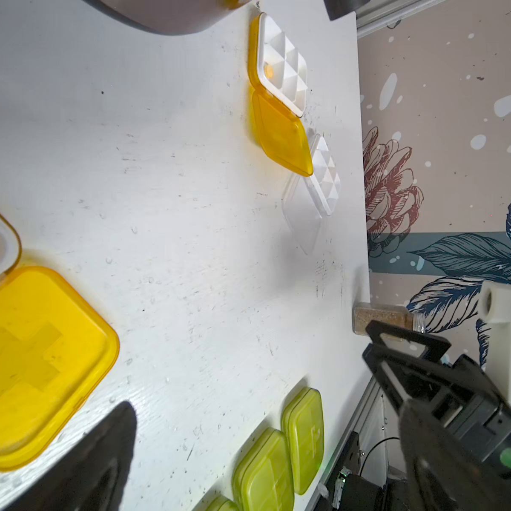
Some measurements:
Q: Tell me whether the jaws would still fall short of the white tray seen at x=277, y=54 once pushed 0.4 meters along their axis. (yes/no)
A: No
Q: Do you need to move left to be aligned with the white tray seen at x=277, y=54? (yes/no)
A: No
